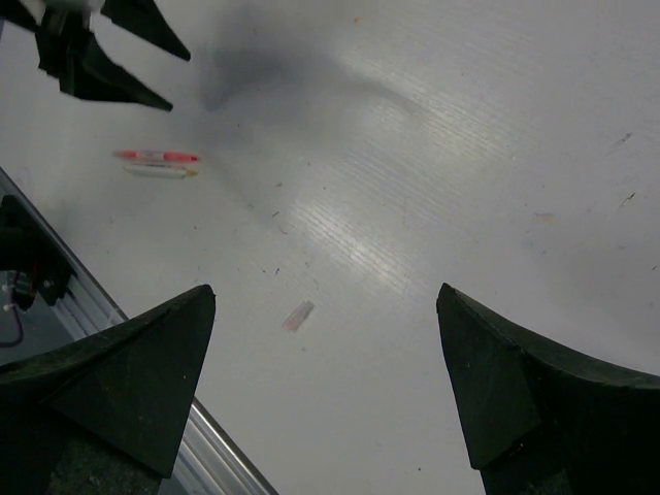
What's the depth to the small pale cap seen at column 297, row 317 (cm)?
The small pale cap seen at column 297, row 317 is at a depth of 36.5 cm.
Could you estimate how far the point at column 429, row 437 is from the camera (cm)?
The camera is separated from the point at column 429, row 437 by 30.8 cm.
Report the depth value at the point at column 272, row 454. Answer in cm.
The range from the camera to the point at column 272, row 454 is 38.5 cm.
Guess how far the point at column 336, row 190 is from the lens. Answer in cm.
The distance from the camera to the point at column 336, row 190 is 34.1 cm.
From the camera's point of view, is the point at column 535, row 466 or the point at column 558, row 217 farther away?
Given the point at column 558, row 217 and the point at column 535, row 466, the farther one from the lens is the point at column 558, row 217.
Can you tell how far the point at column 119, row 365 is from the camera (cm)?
From the viewpoint of this photo, the point at column 119, row 365 is 8.7 cm away.
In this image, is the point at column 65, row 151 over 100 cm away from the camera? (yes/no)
no
